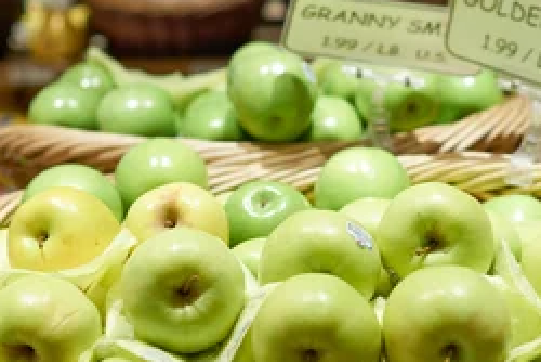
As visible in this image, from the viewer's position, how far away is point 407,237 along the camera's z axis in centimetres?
103

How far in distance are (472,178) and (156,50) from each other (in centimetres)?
188

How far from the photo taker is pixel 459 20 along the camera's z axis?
4.52 feet

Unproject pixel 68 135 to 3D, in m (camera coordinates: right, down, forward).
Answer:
(-0.28, -0.06, 1.64)

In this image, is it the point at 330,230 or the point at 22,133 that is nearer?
the point at 330,230

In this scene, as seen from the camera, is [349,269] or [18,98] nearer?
[349,269]

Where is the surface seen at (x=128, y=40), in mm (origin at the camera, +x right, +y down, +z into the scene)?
(-375, -375, 3160)

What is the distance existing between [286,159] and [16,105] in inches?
74.1

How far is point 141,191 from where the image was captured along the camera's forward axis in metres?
1.37

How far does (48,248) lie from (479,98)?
85cm

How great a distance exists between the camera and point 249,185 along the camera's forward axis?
1286mm

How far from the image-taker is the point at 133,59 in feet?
10.5

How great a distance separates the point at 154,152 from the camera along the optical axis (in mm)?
1377

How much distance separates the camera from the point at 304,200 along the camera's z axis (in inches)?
49.9

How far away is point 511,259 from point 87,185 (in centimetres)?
52

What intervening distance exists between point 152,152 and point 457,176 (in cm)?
36

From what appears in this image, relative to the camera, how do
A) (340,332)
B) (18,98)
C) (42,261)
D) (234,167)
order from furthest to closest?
(18,98)
(234,167)
(42,261)
(340,332)

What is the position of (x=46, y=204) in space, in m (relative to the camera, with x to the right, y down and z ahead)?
(-0.21, 0.02, 1.13)

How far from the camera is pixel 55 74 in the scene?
325 centimetres

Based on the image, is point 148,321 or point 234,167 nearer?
point 148,321

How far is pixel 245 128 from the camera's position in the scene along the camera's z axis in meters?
1.67

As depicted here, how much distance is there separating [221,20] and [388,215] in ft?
6.83

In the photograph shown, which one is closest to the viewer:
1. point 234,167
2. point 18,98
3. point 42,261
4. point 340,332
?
point 340,332
